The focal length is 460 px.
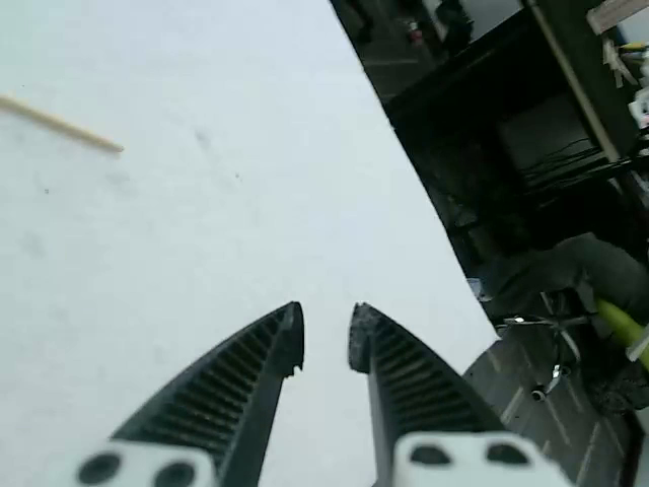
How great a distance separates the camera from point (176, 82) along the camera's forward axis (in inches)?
11.77

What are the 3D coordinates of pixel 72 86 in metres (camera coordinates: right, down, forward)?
(-0.134, -0.082, 0.253)

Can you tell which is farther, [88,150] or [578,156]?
[578,156]

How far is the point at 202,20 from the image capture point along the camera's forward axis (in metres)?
0.33

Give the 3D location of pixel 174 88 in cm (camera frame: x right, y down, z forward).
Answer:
(-9.2, -9.5, 29.7)

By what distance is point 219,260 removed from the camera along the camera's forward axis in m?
0.29

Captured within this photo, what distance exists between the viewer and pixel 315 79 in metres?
0.39

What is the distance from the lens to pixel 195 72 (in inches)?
12.22

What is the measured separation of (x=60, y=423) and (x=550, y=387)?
2164 mm

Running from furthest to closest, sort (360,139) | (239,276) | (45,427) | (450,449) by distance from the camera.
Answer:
(360,139) → (239,276) → (45,427) → (450,449)

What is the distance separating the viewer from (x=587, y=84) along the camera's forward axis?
1116 mm

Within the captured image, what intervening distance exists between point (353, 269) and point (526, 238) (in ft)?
5.84

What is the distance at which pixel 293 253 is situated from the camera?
0.33 m

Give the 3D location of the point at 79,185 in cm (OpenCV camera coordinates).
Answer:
(-12.5, -2.7, 24.2)

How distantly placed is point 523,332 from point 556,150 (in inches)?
30.42

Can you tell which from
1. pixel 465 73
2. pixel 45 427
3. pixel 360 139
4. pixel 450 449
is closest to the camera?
pixel 450 449

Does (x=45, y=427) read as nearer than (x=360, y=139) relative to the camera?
Yes

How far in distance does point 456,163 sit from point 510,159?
1.033ft

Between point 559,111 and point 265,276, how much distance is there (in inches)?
73.18

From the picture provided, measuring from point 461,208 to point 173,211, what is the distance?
1.68m

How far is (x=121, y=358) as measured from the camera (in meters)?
0.24

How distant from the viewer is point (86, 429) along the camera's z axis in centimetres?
22.2

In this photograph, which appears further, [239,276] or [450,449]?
[239,276]
